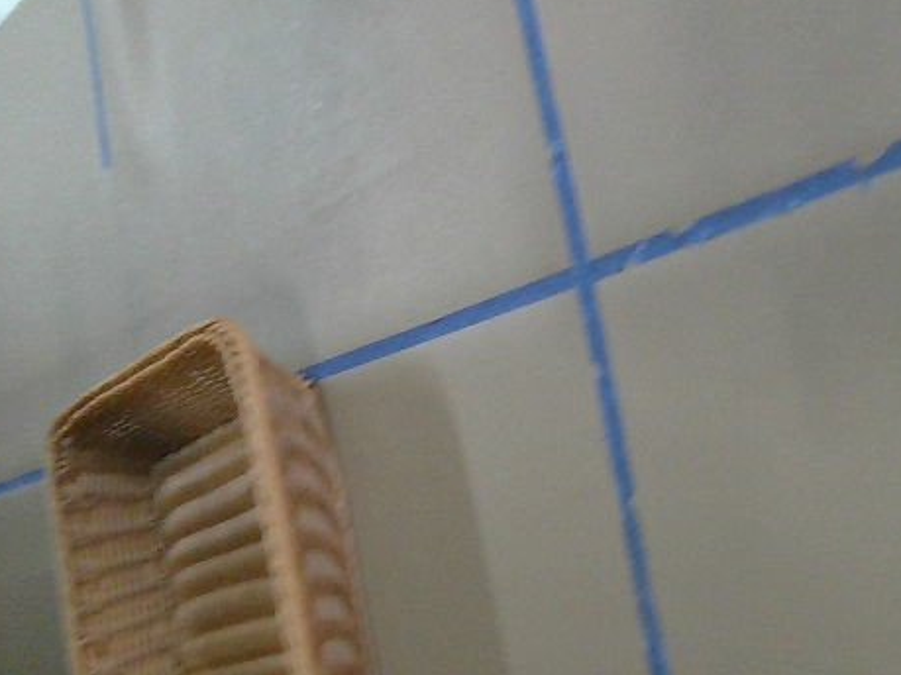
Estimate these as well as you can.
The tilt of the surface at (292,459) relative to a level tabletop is 65°.
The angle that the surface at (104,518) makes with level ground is 61°.
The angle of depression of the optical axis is 45°.
